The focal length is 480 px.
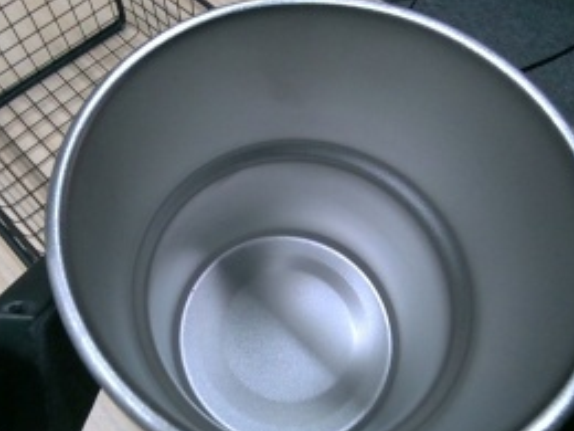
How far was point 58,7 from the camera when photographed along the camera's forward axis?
336 mm

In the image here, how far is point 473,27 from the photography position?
1295 mm

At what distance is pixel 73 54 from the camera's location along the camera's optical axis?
316mm

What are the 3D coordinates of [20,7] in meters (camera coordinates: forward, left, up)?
(0.334, 0.194, 0.152)

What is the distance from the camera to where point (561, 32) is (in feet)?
4.287

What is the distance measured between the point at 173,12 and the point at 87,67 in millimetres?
75

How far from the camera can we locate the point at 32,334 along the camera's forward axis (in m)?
0.064

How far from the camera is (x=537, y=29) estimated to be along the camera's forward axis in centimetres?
130.7

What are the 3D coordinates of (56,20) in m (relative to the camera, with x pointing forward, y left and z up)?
(0.324, 0.162, 0.136)

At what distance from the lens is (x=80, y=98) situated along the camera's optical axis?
0.303 meters

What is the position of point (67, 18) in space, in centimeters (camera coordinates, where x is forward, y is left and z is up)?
(33.3, 15.8, 14.2)

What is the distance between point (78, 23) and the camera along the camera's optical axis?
0.330m

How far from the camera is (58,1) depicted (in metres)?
0.339
